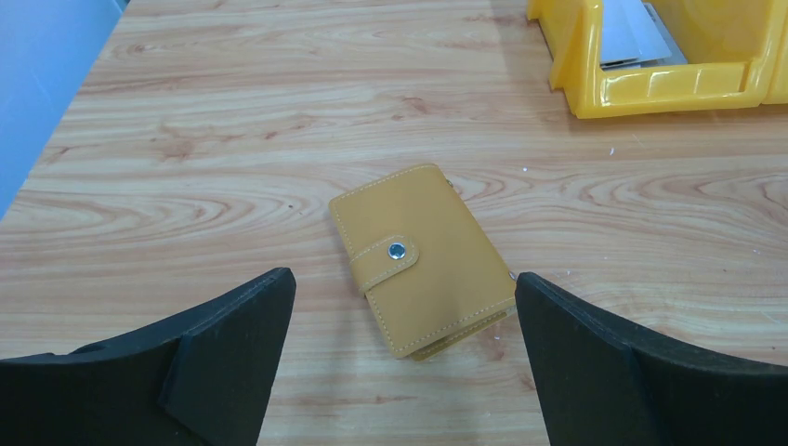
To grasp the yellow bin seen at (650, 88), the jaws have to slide right.
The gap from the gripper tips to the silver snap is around 7.0 cm.
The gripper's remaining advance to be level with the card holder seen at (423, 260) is 4.5 cm.
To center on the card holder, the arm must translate right.
